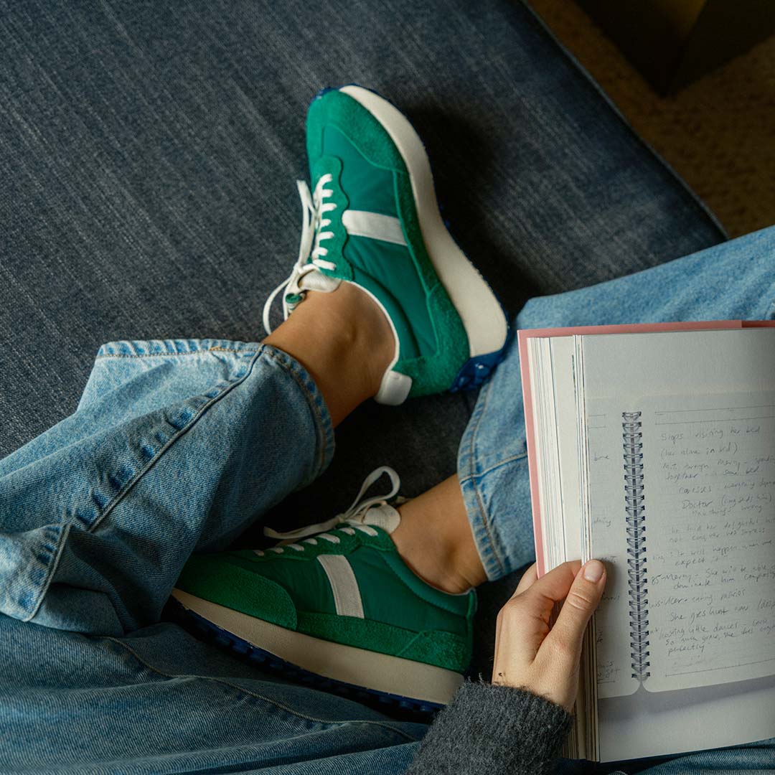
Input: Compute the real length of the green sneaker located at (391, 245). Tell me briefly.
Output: Measured end to end, the green sneaker located at (391, 245) is approximately 26.0 centimeters.
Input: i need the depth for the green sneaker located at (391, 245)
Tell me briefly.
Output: The green sneaker located at (391, 245) is at a depth of 86.6 centimeters.
